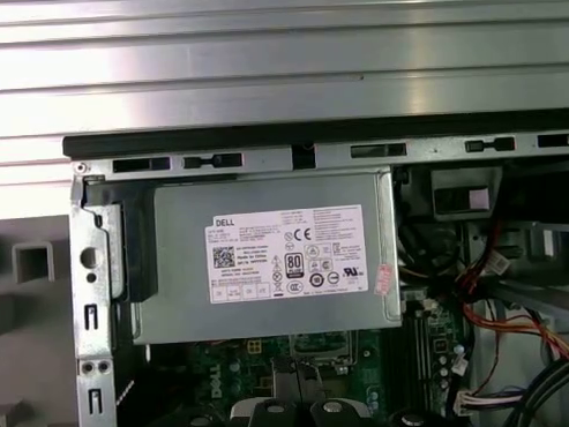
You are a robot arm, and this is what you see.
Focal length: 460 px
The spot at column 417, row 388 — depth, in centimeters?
Somewhere near 36.6 cm.
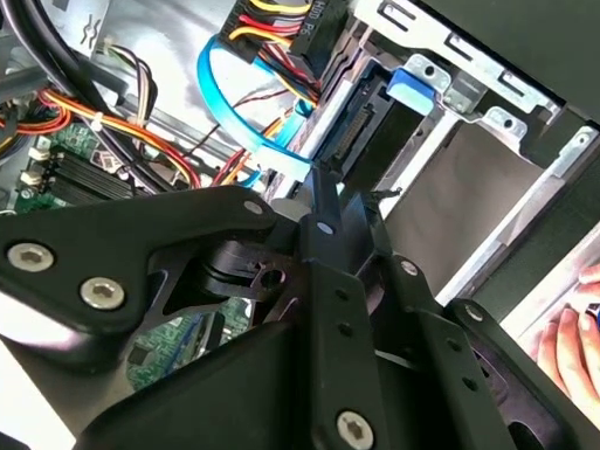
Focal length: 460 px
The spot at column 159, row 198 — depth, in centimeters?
Somewhere near 9.7 cm.
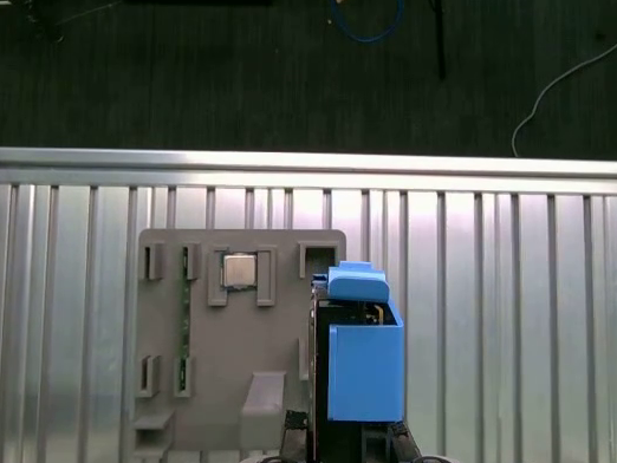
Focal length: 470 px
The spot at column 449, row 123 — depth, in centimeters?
Somewhere near 132.5 cm.
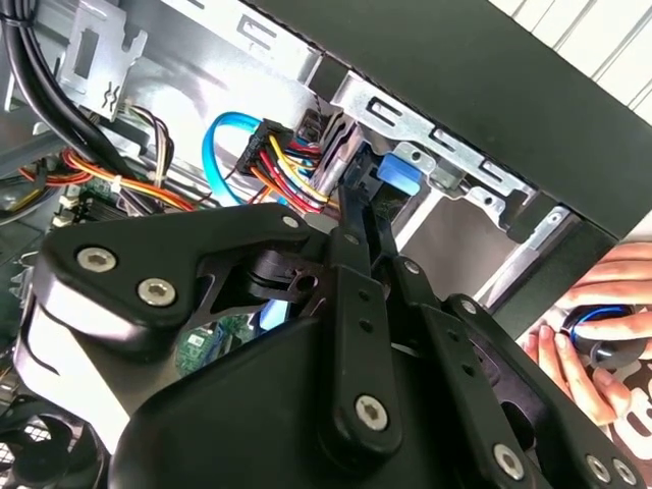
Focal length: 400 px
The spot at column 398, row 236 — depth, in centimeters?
Somewhere near 17.4 cm.
